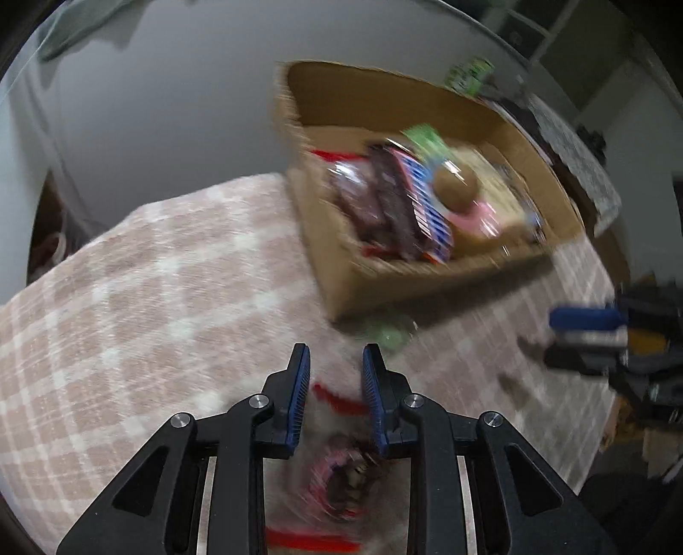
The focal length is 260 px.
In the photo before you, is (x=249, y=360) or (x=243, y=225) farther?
(x=243, y=225)

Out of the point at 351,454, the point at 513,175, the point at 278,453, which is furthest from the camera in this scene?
the point at 513,175

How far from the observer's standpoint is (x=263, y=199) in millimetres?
158

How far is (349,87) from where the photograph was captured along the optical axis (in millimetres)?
163

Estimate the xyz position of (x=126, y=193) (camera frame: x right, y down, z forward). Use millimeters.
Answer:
(-515, -222, 462)

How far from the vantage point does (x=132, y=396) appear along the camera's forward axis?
9.4cm

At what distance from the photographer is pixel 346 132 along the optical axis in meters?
0.195

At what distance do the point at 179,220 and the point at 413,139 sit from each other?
146mm

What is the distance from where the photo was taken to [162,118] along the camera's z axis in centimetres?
36.9

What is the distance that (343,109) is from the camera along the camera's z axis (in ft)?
0.593

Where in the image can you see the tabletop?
(162,299)

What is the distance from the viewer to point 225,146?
1.757 feet

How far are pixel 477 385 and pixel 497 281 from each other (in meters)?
0.087

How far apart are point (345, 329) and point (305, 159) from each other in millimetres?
86

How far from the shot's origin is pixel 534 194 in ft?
0.682

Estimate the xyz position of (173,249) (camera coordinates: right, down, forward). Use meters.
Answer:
(-0.093, -0.020, 0.129)

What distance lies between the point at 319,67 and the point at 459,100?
14.8 cm

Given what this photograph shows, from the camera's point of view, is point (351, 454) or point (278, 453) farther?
point (351, 454)
